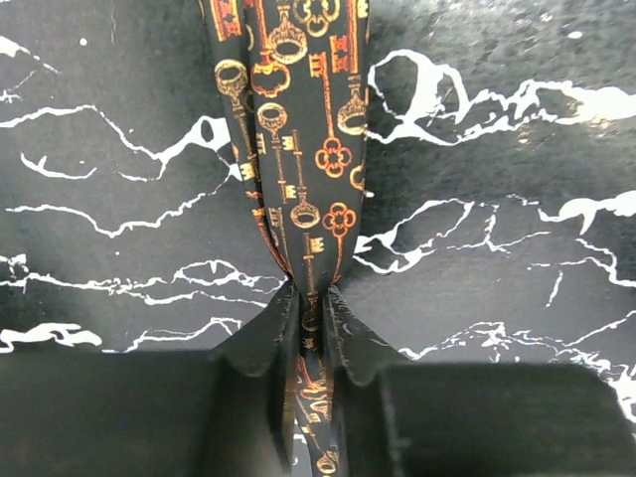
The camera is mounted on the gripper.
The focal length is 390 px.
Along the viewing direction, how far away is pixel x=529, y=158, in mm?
120 millimeters
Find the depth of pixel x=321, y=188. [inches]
4.5 inches
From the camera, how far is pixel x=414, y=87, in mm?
113 millimeters
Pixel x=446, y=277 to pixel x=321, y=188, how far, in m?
0.062 meters
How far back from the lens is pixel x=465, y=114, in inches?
4.5 inches
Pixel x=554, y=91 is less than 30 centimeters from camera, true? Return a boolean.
true
